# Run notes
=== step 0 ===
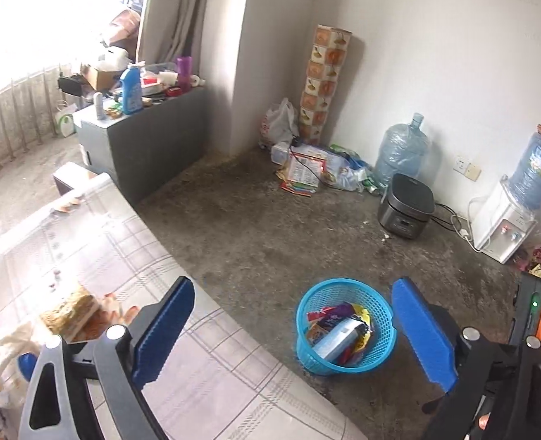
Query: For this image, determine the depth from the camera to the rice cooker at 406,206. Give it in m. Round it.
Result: 0.95m
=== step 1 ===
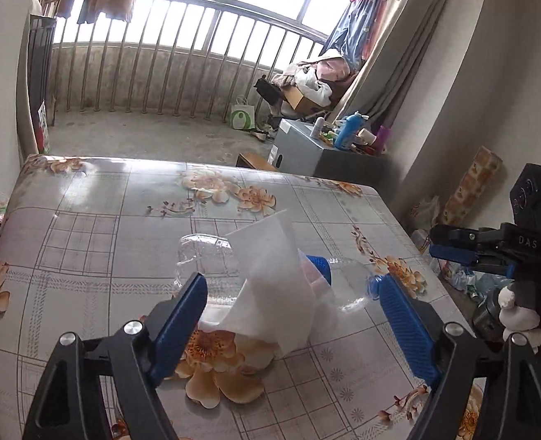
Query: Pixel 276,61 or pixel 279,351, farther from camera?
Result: pixel 276,61
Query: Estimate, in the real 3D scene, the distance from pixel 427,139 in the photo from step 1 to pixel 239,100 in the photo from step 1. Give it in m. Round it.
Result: 1.62m
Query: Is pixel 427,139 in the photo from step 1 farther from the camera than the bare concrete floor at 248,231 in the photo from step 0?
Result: yes
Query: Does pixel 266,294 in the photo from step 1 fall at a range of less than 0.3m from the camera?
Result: yes
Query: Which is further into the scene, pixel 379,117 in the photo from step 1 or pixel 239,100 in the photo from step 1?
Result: pixel 239,100 in the photo from step 1
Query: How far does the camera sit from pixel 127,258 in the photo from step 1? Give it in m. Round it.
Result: 0.25m
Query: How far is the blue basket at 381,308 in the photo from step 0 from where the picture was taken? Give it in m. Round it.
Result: 0.60m
